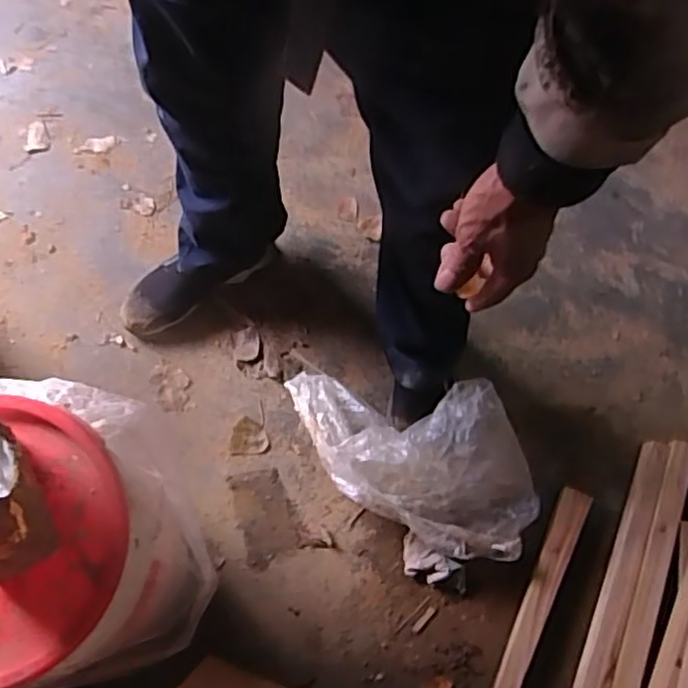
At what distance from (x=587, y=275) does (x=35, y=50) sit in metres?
1.184

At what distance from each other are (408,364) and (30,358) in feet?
2.147

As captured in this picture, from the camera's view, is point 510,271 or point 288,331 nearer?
point 510,271

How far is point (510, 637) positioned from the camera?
990 millimetres

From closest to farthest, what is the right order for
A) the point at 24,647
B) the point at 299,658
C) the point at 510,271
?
the point at 510,271, the point at 24,647, the point at 299,658

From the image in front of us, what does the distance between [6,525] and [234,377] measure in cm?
60.7

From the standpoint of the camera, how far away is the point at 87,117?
1.344 metres

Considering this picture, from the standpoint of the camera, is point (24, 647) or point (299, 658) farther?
point (299, 658)

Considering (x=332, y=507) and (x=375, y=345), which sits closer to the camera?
(x=332, y=507)

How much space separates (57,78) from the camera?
1.389 meters

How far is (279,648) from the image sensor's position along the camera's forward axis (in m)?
0.971

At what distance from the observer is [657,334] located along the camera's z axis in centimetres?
123.6

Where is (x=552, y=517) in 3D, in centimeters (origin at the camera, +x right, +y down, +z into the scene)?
(33.0, 28.0, 105.1)

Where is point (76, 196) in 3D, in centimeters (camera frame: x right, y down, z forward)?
(-50.5, -27.1, 128.5)

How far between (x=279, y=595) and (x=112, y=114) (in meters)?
0.963

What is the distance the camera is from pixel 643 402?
117.6 cm

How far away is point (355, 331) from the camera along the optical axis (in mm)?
1174

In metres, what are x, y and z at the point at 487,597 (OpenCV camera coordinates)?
(0.223, 0.397, 1.012)

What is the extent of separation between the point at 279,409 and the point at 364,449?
0.206 meters

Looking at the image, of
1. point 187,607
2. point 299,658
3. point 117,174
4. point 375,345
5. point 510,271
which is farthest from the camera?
point 117,174

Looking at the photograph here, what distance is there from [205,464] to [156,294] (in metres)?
0.298

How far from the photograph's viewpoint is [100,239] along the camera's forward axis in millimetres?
1251

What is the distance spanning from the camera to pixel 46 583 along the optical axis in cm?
63.6
